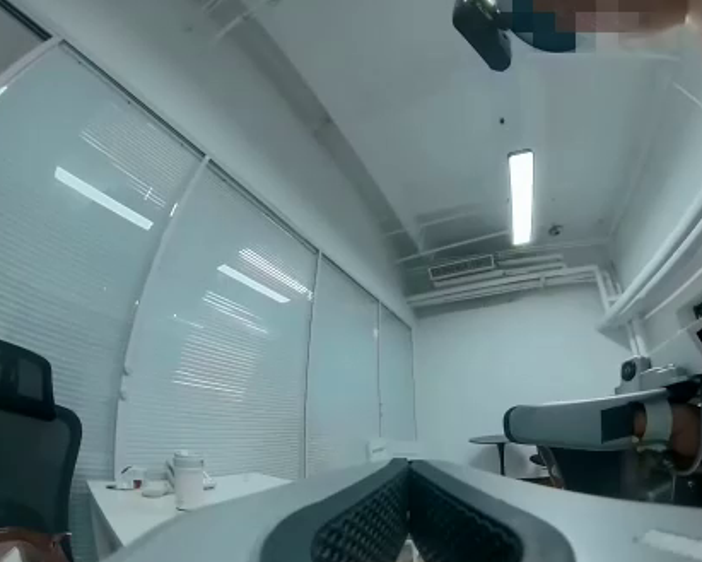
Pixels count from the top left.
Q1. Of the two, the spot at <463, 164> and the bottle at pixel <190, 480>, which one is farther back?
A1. spot at <463, 164>

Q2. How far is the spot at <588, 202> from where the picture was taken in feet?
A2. 8

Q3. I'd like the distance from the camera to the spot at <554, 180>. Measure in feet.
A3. 7

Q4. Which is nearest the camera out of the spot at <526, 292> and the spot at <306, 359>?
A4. spot at <306, 359>

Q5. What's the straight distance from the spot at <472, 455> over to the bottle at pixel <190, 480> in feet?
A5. 11

